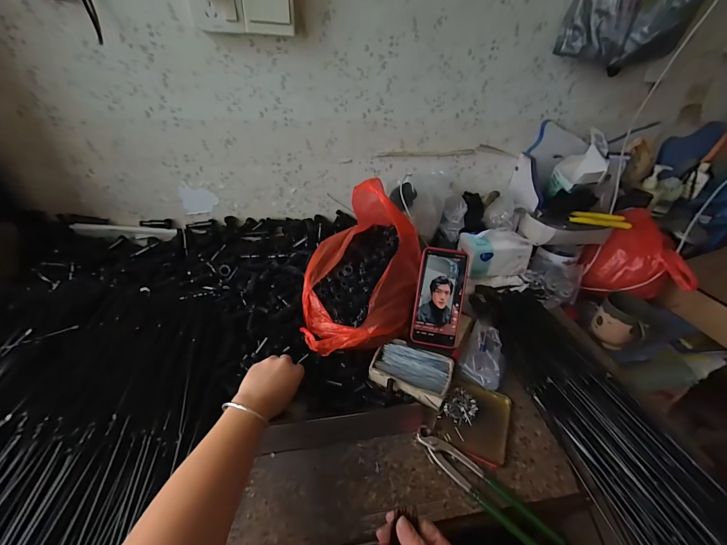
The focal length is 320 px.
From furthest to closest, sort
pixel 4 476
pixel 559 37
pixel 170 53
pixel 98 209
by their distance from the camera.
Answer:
pixel 98 209, pixel 559 37, pixel 170 53, pixel 4 476

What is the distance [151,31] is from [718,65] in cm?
129.2

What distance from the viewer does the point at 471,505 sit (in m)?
0.413

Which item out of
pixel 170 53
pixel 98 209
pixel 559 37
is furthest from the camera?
pixel 98 209

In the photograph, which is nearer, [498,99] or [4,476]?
[4,476]

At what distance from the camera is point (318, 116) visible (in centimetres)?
70.8

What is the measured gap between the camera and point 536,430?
0.496 m

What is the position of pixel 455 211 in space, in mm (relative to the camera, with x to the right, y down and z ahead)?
(221, -147, 776)

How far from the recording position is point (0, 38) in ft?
1.752

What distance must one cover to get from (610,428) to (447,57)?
0.740m

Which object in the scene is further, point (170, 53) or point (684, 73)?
point (684, 73)

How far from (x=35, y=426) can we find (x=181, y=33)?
0.648m

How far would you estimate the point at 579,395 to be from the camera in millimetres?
507

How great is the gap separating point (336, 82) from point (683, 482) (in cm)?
85.7

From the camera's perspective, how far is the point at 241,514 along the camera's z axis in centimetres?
39.2

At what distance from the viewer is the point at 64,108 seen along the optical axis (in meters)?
0.614

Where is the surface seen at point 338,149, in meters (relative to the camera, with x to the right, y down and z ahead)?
(-0.059, -0.292, 0.762)

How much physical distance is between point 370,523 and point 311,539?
2.83 inches

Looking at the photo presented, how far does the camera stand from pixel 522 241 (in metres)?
0.744

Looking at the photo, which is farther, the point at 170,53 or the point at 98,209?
the point at 98,209

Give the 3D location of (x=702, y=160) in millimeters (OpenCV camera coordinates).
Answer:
(1002, -330, 950)

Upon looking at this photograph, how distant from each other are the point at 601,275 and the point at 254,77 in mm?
900

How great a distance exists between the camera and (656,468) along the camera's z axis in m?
0.424
